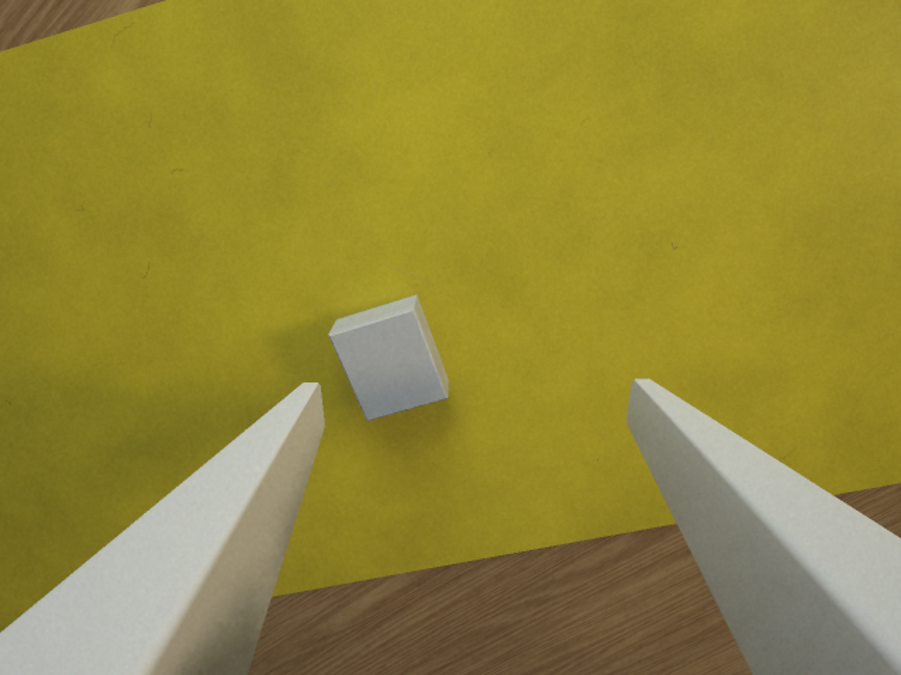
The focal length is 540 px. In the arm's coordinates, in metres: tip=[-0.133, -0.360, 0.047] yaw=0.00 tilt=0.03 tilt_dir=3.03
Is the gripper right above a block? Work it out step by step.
Block: pixel (390, 357)
Where the gripper would land: (471, 334)
Error right in the image ≈ -0.032 m
Error up in the image ≈ -0.002 m
Image right, in the arm's axes = (cos(yaw), sin(yaw)) = (cos(0.00), sin(0.00)) = (1.000, 0.000)
Image up, in the arm's axes = (-sin(yaw), cos(yaw)) = (0.000, 1.000)
Move = error right * image right + error up * image up = -0.032 * (1.000, 0.000) + (-0.002) * (0.000, 1.000) = (-0.032, -0.002) m
Target = tip + move = (-0.133, -0.360) + (-0.032, -0.002) = (-0.165, -0.362) m
Length of the move = sqrt((-0.032)^2 + (-0.002)^2) = 0.032 m
Lined up (within 0.02 m)? 0.032 >= 0.02, so no
